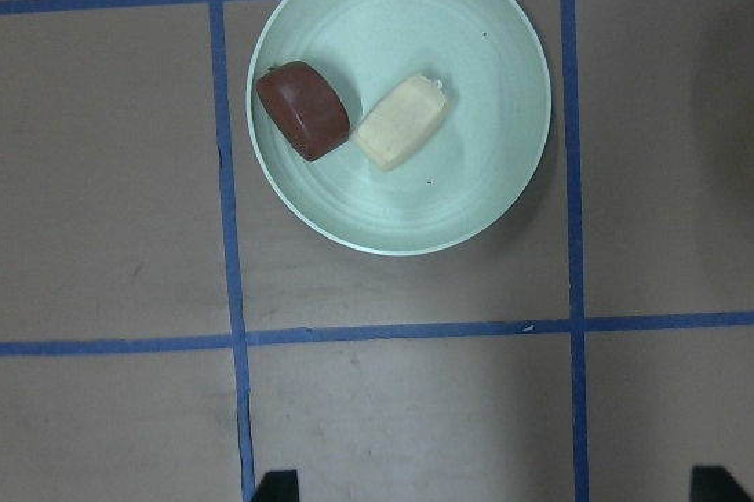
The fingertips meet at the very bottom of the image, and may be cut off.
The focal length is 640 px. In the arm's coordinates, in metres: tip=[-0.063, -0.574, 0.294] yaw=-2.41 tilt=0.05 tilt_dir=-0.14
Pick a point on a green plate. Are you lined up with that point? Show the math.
Green plate: pixel (386, 14)
Where the gripper would land: (472, 308)
Error right in the image ≈ -0.057 m
Error up in the image ≈ 0.203 m
Image right, in the arm's axes = (cos(yaw), sin(yaw)) = (cos(-2.41), sin(-2.41)) = (-0.744, -0.668)
Image up, in the arm's axes = (-sin(yaw), cos(yaw)) = (0.668, -0.744)
Move = error right * image right + error up * image up = -0.057 * (-0.744, -0.668) + 0.203 * (0.668, -0.744) = (0.178, -0.113) m
Target = tip + move = (-0.063, -0.574) + (0.178, -0.113) = (0.115, -0.687) m
Distance to move = sqrt(0.178^2 + (-0.113)^2) = 0.211 m
Lined up (within 0.02 m)? 0.211 >= 0.02, so no
